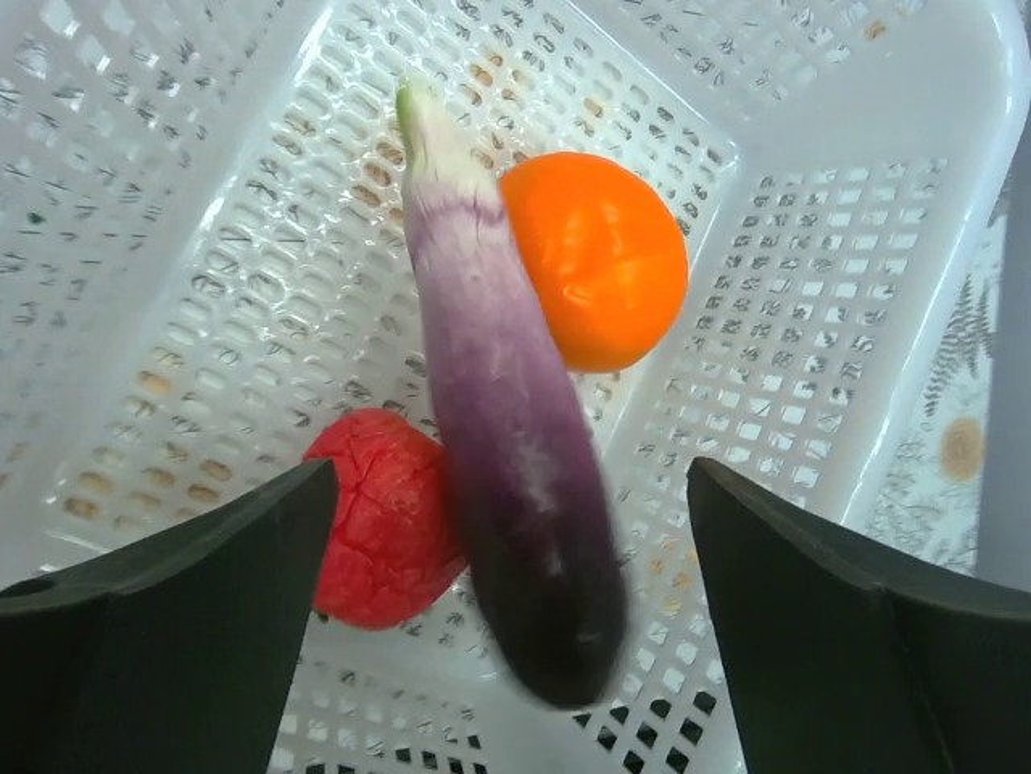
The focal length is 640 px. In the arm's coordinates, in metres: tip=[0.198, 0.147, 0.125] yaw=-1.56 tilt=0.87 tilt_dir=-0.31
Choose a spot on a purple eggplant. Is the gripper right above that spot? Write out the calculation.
Purple eggplant: pixel (524, 476)
Where the gripper would land: (494, 467)
Gap right in the image ~ 0.007 m
Gap up in the image ~ -0.002 m
Image right, in the arm's axes = (cos(yaw), sin(yaw)) = (cos(-1.56), sin(-1.56)) = (0.011, -1.000)
Image up, in the arm's axes = (-sin(yaw), cos(yaw)) = (1.000, 0.011)
Move = gap right * image right + gap up * image up = 0.007 * (0.011, -1.000) + (-0.002) * (1.000, 0.011) = (-0.002, -0.007) m
Goal = tip + move = (0.198, 0.147) + (-0.002, -0.007) = (0.196, 0.140) m
Length of the move = sqrt((-0.002)**2 + (-0.007)**2) = 0.007 m
Lined up (within 0.02 m)? 0.007 < 0.02, so yes
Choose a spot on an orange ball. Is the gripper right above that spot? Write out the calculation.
Orange ball: pixel (600, 241)
Where the gripper would land: (494, 467)
Gap right in the image ~ 0.051 m
Gap up in the image ~ 0.066 m
Image right, in the arm's axes = (cos(yaw), sin(yaw)) = (cos(-1.56), sin(-1.56)) = (0.011, -1.000)
Image up, in the arm's axes = (-sin(yaw), cos(yaw)) = (1.000, 0.011)
Move = gap right * image right + gap up * image up = 0.051 * (0.011, -1.000) + 0.066 * (1.000, 0.011) = (0.067, -0.050) m
Goal = tip + move = (0.198, 0.147) + (0.067, -0.050) = (0.265, 0.097) m
Length of the move = sqrt(0.067**2 + (-0.050)**2) = 0.084 m
Lined up (within 0.02 m)? 0.084 >= 0.02, so no
